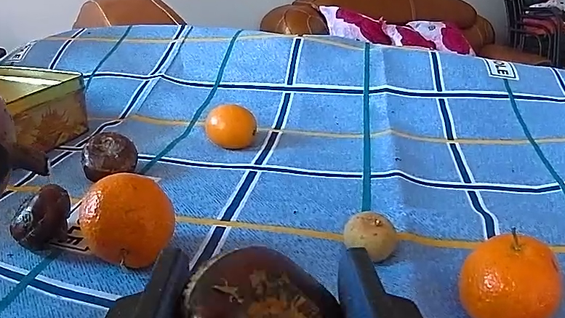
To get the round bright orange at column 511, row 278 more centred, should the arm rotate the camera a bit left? no
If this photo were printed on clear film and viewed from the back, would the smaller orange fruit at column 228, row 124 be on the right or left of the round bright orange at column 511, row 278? right
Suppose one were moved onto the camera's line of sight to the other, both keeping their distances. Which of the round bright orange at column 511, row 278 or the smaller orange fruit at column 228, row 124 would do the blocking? the round bright orange
